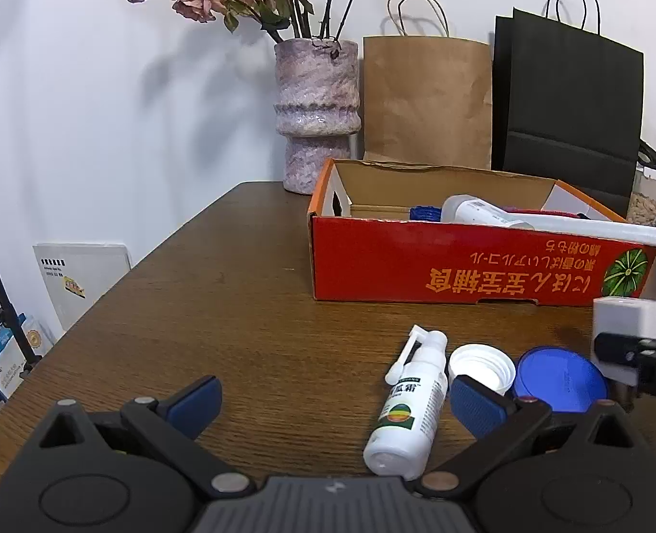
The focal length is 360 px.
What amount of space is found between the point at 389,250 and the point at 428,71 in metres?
0.383

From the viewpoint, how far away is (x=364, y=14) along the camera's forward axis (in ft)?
1.634

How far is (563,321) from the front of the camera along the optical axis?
9.80 inches

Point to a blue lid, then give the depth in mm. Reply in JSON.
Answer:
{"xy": [562, 384], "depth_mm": 170}

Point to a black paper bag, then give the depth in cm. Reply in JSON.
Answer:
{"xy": [568, 103], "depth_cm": 41.0}

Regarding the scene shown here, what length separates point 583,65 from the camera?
1.238 ft

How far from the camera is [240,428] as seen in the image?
0.174 meters

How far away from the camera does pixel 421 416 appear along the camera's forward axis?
14.7cm

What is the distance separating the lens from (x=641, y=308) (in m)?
0.151

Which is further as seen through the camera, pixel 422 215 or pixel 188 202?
pixel 188 202

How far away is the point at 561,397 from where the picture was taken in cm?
16.2

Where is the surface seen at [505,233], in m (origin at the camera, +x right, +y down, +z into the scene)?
(0.130, -0.026, 0.240)

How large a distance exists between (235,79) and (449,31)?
0.388 m

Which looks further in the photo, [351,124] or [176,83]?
[176,83]

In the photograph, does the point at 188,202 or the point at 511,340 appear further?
the point at 188,202

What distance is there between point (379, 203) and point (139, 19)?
0.634 metres

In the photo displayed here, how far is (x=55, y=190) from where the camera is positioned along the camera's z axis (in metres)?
0.747

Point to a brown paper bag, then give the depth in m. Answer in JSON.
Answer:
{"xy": [427, 103], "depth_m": 0.496}

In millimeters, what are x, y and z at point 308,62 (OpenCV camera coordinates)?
(-28, -284, 440)

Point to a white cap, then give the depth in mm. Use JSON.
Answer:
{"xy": [482, 368], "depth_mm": 188}

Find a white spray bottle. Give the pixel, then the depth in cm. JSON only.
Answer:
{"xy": [410, 411], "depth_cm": 14.8}

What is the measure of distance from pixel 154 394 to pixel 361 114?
0.519 m
